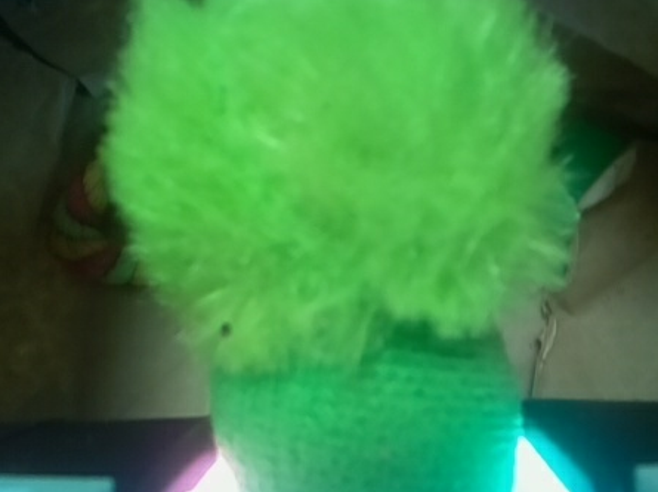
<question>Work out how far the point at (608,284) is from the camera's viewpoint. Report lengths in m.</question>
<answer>0.20 m from the camera.</answer>
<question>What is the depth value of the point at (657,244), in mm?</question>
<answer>Somewhere near 193 mm.</answer>
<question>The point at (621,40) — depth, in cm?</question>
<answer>Estimated at 14 cm.</answer>
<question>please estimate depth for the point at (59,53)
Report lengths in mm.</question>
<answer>Roughly 169 mm.</answer>
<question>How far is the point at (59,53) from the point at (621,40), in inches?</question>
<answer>Straight line: 7 in.</answer>
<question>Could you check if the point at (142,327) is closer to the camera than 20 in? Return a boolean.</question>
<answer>True</answer>
